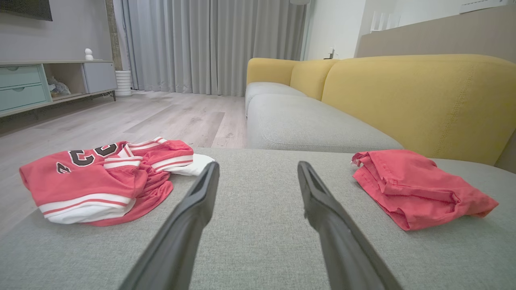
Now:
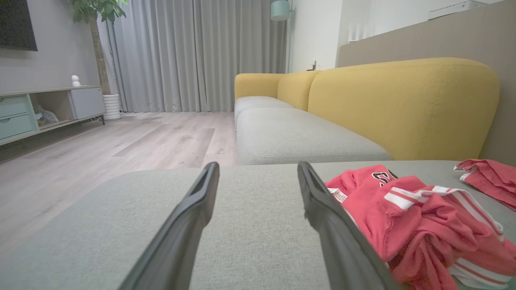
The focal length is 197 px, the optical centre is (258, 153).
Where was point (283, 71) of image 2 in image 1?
[298, 58]
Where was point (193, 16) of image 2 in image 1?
out of view
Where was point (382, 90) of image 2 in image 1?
[404, 84]
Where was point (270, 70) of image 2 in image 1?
[284, 56]
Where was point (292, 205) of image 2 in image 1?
hidden
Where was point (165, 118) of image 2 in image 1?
[175, 98]
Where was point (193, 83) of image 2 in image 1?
[205, 65]
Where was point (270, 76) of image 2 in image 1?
[284, 62]
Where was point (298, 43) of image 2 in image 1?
[317, 30]
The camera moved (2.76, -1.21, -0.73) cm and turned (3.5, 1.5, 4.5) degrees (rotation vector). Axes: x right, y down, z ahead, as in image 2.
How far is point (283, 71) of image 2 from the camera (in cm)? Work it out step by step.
Same point in image 1: (298, 58)
Lens distortion: small
Without the rotation = (298, 58) rotated by (-3.5, -1.5, -4.5) degrees = (285, 70)
Shift in x = 285 − 283 = 2 px, too small to triangulate
Estimated depth ≈ 368.8 cm
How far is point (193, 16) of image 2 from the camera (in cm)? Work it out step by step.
Same point in image 1: out of view, so can't triangulate
Estimated depth ≈ 319.9 cm
